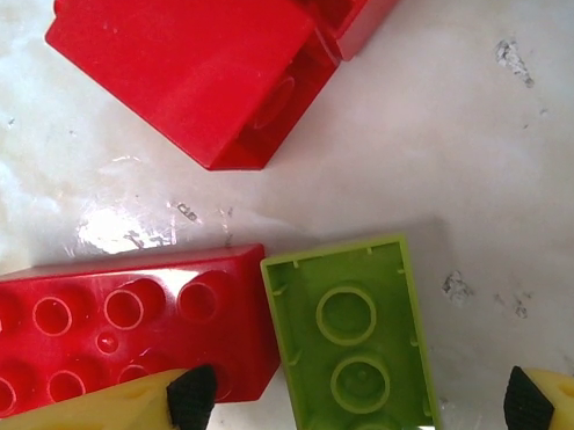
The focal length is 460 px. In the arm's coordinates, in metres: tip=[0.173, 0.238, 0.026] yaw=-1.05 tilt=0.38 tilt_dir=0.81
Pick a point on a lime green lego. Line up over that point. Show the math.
Lime green lego: at (343, 301)
Spot straight below the gripper: (360, 373)
Error right in the picture: about -0.004 m
Error up in the picture: about 0.016 m
Picture right, in the arm's axes = (cos(yaw), sin(yaw)) = (cos(-1.05), sin(-1.05)) = (0.498, -0.867)
Picture up, in the arm's axes = (-sin(yaw), cos(yaw)) = (0.867, 0.498)
Move = error right * picture right + error up * picture up = -0.004 * (0.498, -0.867) + 0.016 * (0.867, 0.498) = (0.012, 0.011) m
New position = tip + move = (0.173, 0.238) + (0.012, 0.011) = (0.185, 0.249) m
Distance to move = sqrt(0.012^2 + 0.011^2) = 0.016 m
Lined up already (within 0.02 m)? 0.016 < 0.02, so yes
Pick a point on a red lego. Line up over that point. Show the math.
Red lego: at (217, 35)
Spot straight below the gripper: (360, 373)
Error right in the picture: about -0.023 m
Error up in the picture: about 0.067 m
Picture right, in the arm's axes = (cos(yaw), sin(yaw)) = (cos(-1.05), sin(-1.05)) = (0.498, -0.867)
Picture up, in the arm's axes = (-sin(yaw), cos(yaw)) = (0.867, 0.498)
Move = error right * picture right + error up * picture up = -0.023 * (0.498, -0.867) + 0.067 * (0.867, 0.498) = (0.047, 0.053) m
New position = tip + move = (0.173, 0.238) + (0.047, 0.053) = (0.220, 0.291) m
Distance to move = sqrt(0.047^2 + 0.053^2) = 0.071 m
Lined up already (within 0.02 m)? 0.071 >= 0.02, so no
